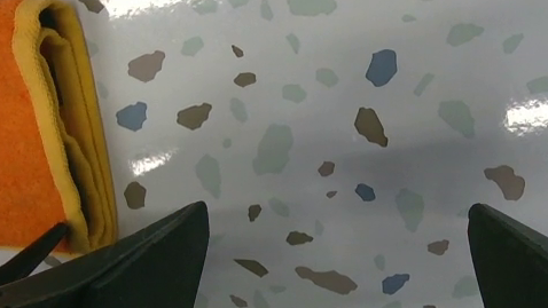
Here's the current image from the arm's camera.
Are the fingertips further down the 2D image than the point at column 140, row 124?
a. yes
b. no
a.
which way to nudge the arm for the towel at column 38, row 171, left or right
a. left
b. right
a.
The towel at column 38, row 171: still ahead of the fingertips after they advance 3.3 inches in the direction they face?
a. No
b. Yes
a.
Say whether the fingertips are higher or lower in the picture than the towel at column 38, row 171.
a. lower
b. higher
a.
